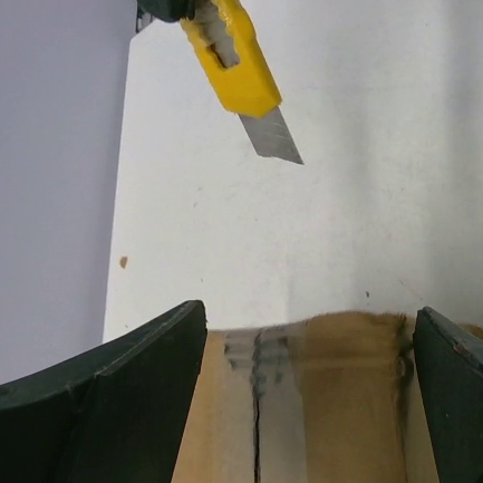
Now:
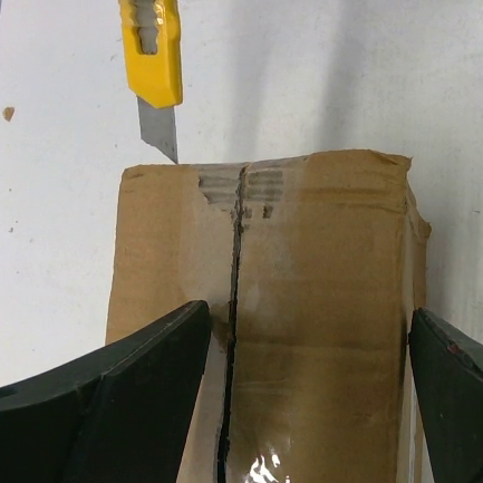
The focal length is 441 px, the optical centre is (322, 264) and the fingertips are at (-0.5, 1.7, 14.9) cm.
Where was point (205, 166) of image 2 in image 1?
[231, 333]
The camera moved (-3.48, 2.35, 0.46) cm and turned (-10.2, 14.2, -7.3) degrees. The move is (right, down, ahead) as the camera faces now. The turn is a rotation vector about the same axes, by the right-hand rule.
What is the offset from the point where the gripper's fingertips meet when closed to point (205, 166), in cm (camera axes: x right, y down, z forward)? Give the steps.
Match in image 1: (231, 333)
Lens distortion: small
Without the rotation = (231, 333) rotated by (10.2, -14.2, 7.3) degrees = (106, 236)
Parallax in x = 106 - 205 = -99 px
Pixels from centre = 106 - 322 = -216 px
Depth = (focal length · move right - pixels from centre · move ahead) / parallax = (441 · (-3.48) - (-216) · 0.46) / (-99) = (-1534.68 - (-99.36)) / (-99) = -1435.32 / (-99) = 14.5 cm
Right of the camera = (x - centre x) · depth / focal length = (205 - 322) · 14.5 / 441 = -3.8 cm
Down from the camera = (y - centre y) · depth / focal length = (166 - 264) · 14.5 / 441 = -3.2 cm
From the fingertips = (right, down, depth) - fingertips = (-3.8, -3.2, 14.5) - (-0.5, 1.7, 14.9) = (-3.3, -4.9, -0.4) cm
Between the fingers? no
